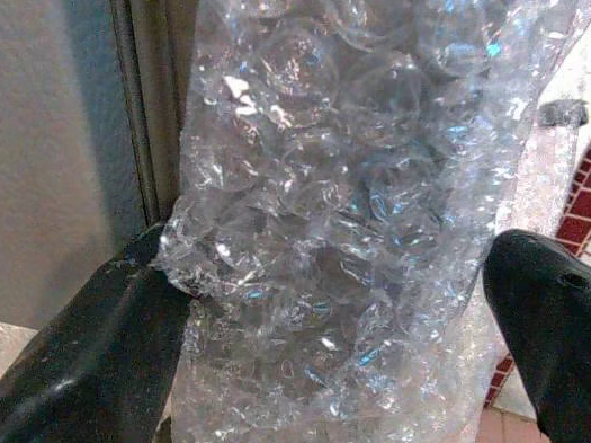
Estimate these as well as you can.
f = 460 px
Q1. Let me know the depth of the spot at (x=408, y=149).
A: 3 inches
B: 5 inches
A1. A

Q2. quick q: the spot at (x=95, y=401) under 5 inches from the cam?
A: Yes
B: No
A2. A

Q3. Does the gap between the lens and the spot at (x=285, y=3) exceed 4 inches?
A: Yes
B: No
A3. B

Q4. For this image, determine the depth of the spot at (x=268, y=419).
A: 4 inches
B: 6 inches
C: 1 inch
D: 2 inches
A4. A

Q5. Judge whether the spot at (x=517, y=127) lies more than 2 inches away from the camera.
A: Yes
B: No
A5. A

Q6. Depth reading at the spot at (x=314, y=16)? Round it.
A6. 3 inches

Q7. Work out how far the spot at (x=517, y=127) is from the spot at (x=56, y=329). Round it.
A7. 3 inches

